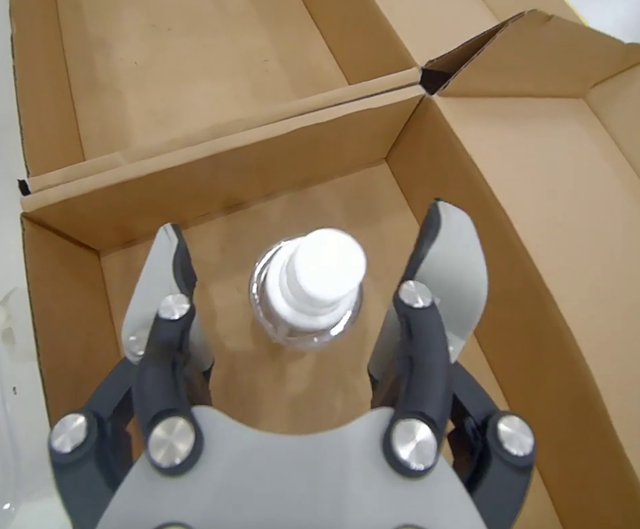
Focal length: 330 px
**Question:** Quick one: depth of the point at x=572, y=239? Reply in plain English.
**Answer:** The point at x=572, y=239 sits 6.8 inches from the camera.

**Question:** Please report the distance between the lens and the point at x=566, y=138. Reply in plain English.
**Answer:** The range from the camera to the point at x=566, y=138 is 8.4 inches.

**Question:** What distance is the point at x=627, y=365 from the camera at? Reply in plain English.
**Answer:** The camera is separated from the point at x=627, y=365 by 6.3 inches.

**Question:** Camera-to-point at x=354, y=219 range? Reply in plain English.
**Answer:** The depth at the point at x=354, y=219 is 8.6 inches.

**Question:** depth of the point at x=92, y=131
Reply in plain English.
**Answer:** The point at x=92, y=131 lies at roughly 8.2 inches from the camera.

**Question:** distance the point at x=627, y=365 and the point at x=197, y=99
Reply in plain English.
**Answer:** In the real scene, the point at x=627, y=365 and the point at x=197, y=99 are separated by 12.0 inches, point to point.

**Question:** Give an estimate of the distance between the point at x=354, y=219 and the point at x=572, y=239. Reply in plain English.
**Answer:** Straight-line distance, the point at x=354, y=219 to the point at x=572, y=239: 4.9 inches.

